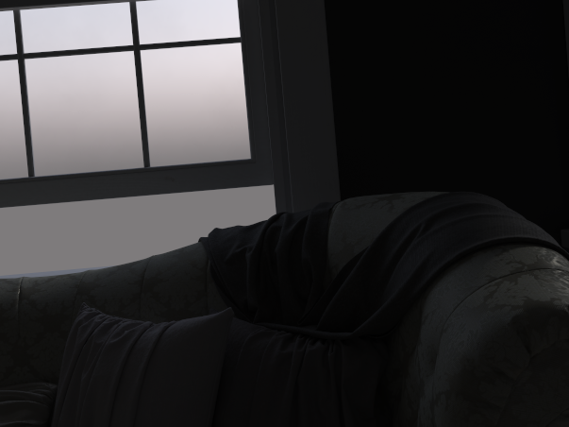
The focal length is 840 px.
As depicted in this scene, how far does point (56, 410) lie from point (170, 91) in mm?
1321

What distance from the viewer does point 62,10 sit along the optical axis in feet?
10.3

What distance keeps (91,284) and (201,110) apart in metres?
0.85

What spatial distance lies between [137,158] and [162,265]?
67 centimetres

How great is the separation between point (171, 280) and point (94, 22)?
3.73ft

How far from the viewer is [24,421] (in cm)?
234

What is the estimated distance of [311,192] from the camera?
3.06m

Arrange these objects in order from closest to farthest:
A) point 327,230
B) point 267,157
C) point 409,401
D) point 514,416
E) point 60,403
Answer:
point 514,416, point 409,401, point 60,403, point 327,230, point 267,157

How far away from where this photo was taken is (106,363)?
2227 millimetres

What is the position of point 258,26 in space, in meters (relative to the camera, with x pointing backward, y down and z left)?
(-3.11, -0.70, 0.10)

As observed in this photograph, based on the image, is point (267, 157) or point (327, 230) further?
point (267, 157)

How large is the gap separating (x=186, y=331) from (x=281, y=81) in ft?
3.92

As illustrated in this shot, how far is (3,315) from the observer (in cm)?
257

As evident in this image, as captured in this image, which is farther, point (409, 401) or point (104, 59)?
point (104, 59)

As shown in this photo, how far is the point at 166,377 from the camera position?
2149mm

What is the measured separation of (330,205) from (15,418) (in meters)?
1.08

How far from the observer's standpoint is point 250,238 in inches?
101

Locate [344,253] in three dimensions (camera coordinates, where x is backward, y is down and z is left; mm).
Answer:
(-2331, 111, -169)

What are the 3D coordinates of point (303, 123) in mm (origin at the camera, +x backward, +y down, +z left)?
(-3051, -330, -70)

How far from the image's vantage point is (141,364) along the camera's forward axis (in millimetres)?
2180

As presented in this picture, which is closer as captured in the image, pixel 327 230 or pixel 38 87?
pixel 327 230

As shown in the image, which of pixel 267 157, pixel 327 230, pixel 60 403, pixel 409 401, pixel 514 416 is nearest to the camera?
pixel 514 416

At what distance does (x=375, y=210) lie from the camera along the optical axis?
7.74 feet
